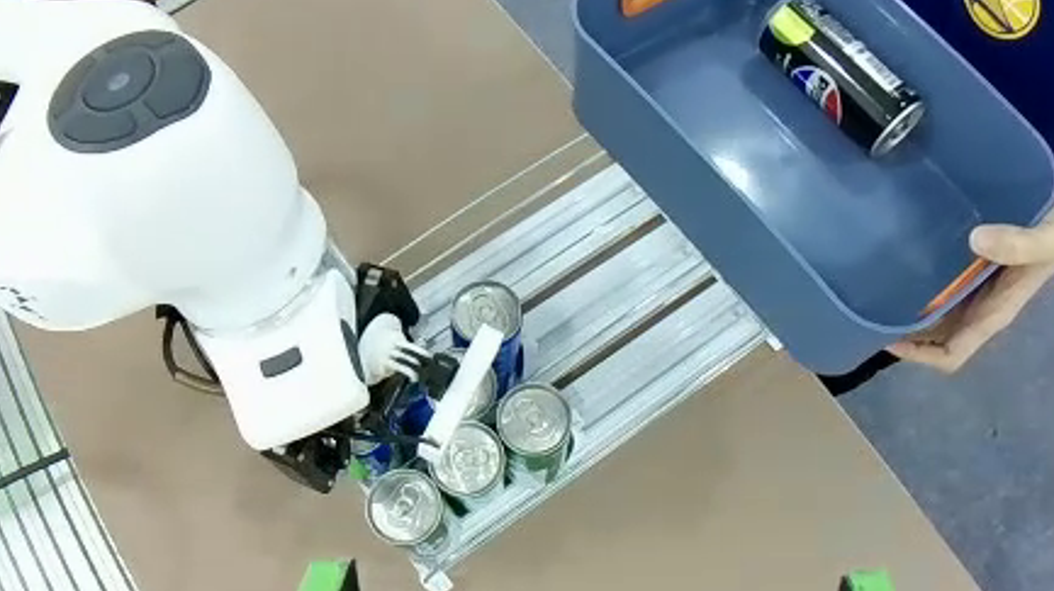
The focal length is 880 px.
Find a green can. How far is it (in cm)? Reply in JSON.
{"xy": [531, 414], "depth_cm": 59.5}
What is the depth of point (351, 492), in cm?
71.0
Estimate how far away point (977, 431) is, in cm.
169.6
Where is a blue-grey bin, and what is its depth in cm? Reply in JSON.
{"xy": [841, 244], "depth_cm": 54.7}
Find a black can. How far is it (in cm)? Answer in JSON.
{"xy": [814, 49], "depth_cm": 54.6}
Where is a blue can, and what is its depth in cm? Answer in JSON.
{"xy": [483, 300], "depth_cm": 62.4}
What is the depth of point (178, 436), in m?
0.72
